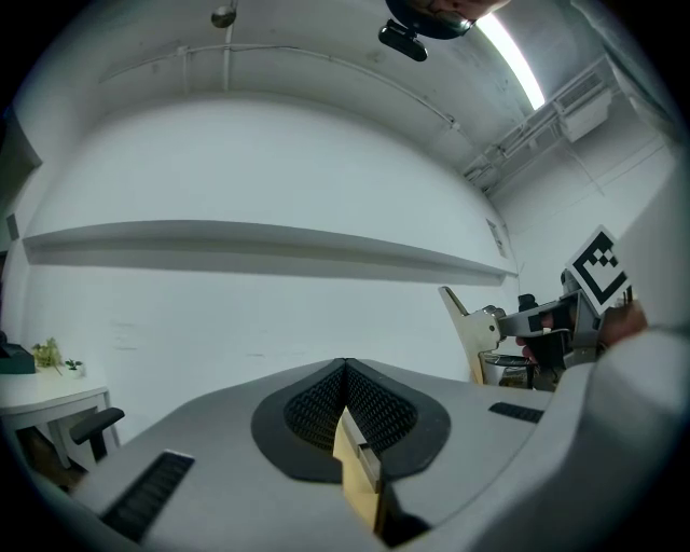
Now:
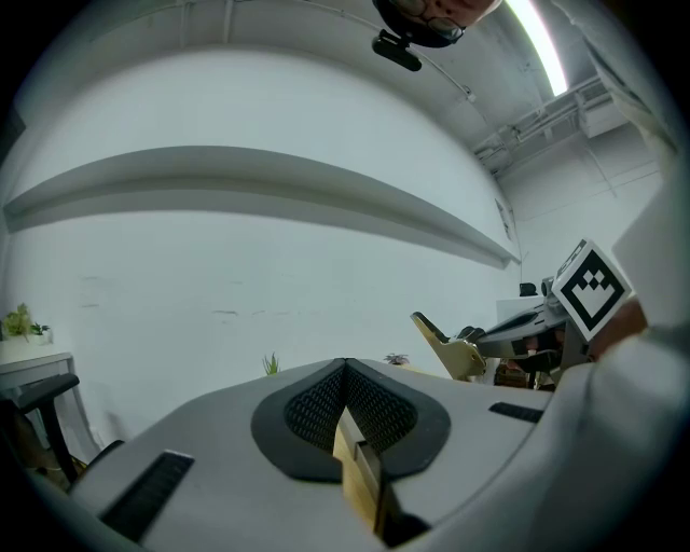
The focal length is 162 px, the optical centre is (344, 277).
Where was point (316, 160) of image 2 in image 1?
[321, 229]
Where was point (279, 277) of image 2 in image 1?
[299, 325]
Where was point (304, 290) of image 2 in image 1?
[319, 334]
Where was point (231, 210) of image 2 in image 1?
[255, 272]
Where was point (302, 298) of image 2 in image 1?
[317, 340]
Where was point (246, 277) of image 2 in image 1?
[273, 327]
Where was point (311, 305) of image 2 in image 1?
[324, 345]
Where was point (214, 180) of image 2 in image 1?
[237, 245]
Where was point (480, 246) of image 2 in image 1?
[475, 268]
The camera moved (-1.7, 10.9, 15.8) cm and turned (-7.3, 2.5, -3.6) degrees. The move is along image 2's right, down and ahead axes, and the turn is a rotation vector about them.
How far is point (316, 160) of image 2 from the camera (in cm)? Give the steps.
Same point in image 1: (321, 229)
Lens distortion: too large to triangulate
Depth by eye: about 48.5 cm
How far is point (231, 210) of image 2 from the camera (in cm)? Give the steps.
Same point in image 1: (255, 272)
Lens distortion: too large to triangulate
Depth by eye: about 49.5 cm
